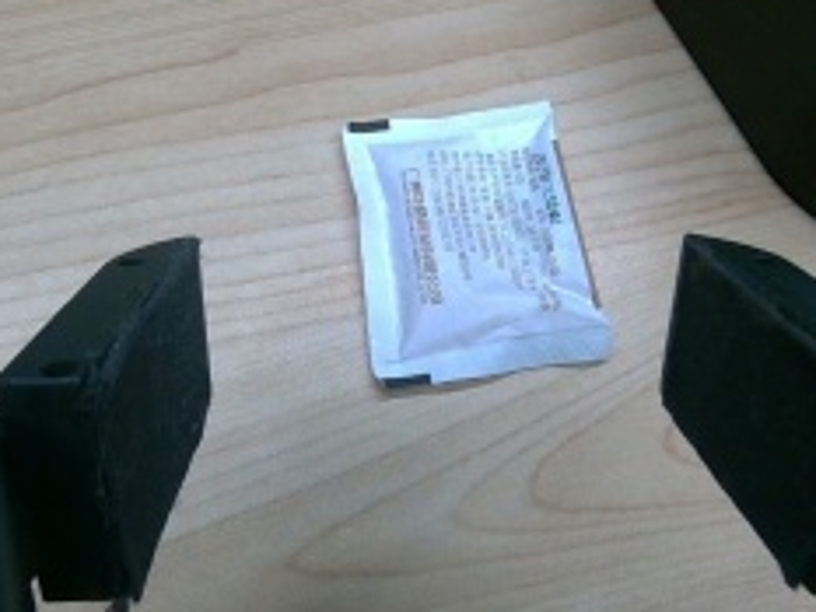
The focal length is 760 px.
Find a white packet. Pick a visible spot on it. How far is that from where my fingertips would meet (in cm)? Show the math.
Where the fingertips would meet: at (456, 325), depth ~ 11.2 cm
White packet: at (471, 243), depth ~ 16.7 cm
Forward = object depth - fingertip depth = 16.7 - 11.2 = 5.5 cm
Right of the fingertips ~ 0.8 cm
Down from the fingertips ~ -1.7 cm
Straight-line distance = sqrt(forward**2 + right**2 + down**2) = sqrt(5.5**2 + 0.8**2 + (-1.7)**2) = 5.8 cm
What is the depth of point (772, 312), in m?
0.085
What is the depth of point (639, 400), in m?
0.154
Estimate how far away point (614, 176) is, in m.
0.182
